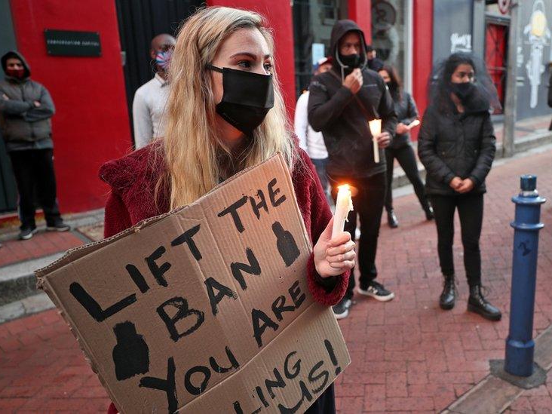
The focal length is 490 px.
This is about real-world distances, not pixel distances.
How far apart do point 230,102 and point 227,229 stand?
46cm

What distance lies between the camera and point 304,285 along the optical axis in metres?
1.40

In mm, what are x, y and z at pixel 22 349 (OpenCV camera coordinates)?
(-1874, 1054, 3660)

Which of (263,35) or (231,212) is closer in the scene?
(231,212)

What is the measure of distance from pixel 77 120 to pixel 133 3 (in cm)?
183

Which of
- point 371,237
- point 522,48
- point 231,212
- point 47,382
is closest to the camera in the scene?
point 231,212

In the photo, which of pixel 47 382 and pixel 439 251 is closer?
pixel 47 382

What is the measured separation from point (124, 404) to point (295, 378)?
1.55 ft

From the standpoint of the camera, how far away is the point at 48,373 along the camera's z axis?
3303 millimetres

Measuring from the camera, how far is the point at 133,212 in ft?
4.70

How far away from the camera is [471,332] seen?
3427mm

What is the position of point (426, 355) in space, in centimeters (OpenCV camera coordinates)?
(99, 98, 318)

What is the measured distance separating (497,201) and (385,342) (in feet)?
14.0

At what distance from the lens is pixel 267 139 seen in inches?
64.2

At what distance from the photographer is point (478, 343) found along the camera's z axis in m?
3.27

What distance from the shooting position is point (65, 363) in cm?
342

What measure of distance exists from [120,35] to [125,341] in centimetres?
620

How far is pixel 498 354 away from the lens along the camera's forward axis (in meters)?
3.12

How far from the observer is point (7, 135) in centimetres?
520

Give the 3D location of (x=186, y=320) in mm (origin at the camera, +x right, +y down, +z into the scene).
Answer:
(-217, 275, 1192)

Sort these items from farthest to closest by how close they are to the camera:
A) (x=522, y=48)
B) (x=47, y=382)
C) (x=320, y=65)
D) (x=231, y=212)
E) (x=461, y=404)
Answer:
1. (x=522, y=48)
2. (x=320, y=65)
3. (x=47, y=382)
4. (x=461, y=404)
5. (x=231, y=212)

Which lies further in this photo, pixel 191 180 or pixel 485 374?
pixel 485 374

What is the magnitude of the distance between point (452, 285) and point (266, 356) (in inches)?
116
